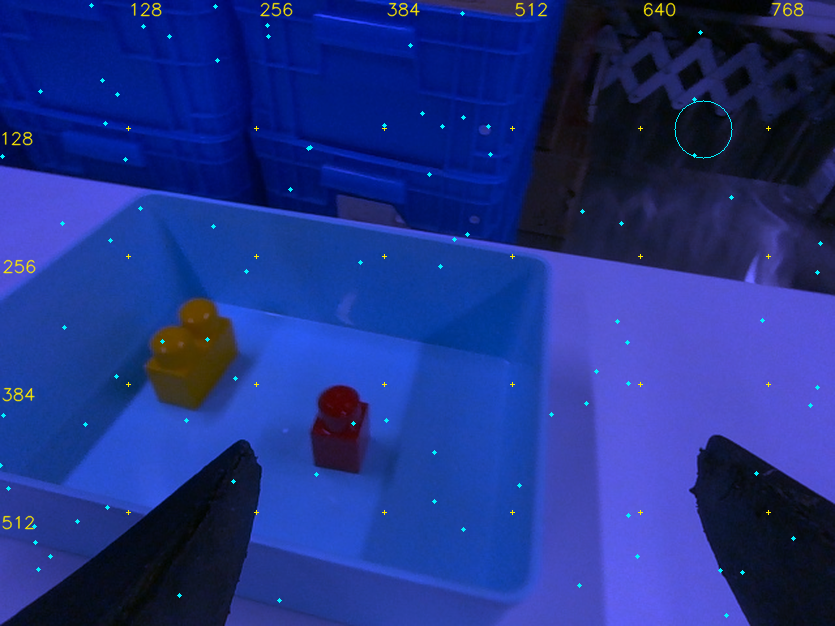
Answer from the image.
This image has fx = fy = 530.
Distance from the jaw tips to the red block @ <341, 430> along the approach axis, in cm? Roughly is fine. 17 centimetres.
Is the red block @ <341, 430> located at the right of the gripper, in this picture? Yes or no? No.
